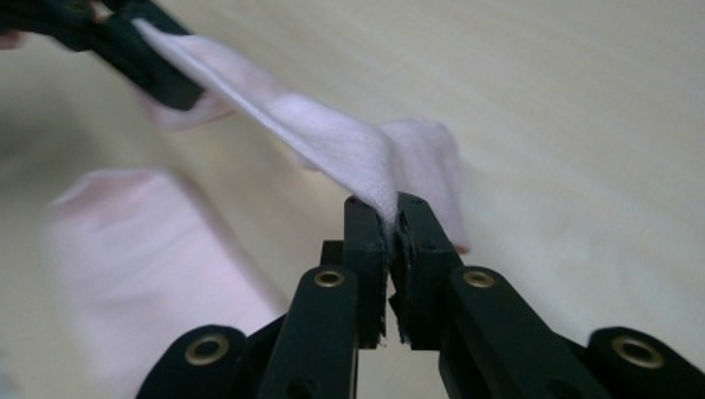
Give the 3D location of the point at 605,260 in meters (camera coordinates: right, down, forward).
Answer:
(0.115, 0.028, 0.166)

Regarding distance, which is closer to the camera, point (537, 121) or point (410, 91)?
point (537, 121)

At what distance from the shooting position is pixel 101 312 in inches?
7.63

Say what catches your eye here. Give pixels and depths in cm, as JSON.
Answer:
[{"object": "flat sock", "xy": [140, 250], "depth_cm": 20.5}]

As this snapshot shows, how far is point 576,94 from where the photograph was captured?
20.4cm

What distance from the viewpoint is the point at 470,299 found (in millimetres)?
65

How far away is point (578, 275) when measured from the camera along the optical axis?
0.17m

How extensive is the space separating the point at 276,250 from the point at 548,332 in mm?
154

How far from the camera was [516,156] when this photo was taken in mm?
194

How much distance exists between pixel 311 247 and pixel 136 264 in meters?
0.10

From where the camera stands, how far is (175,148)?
0.23m

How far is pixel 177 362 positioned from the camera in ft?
0.17

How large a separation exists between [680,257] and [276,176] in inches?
7.91

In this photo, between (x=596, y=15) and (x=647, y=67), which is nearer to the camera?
(x=647, y=67)

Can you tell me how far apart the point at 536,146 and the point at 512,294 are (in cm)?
15.4

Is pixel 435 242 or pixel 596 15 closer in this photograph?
pixel 435 242

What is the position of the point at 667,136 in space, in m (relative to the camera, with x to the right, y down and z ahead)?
(0.161, -0.032, 0.185)

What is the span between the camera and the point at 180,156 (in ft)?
0.76
